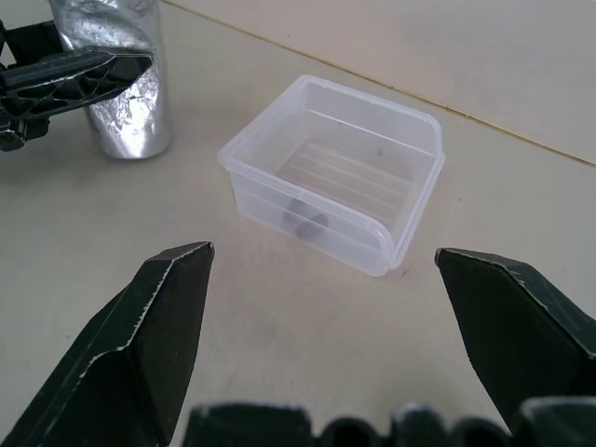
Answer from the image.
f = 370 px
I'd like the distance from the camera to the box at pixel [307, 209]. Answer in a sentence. The camera sees the box at pixel [307, 209] at a depth of 19.9 cm.
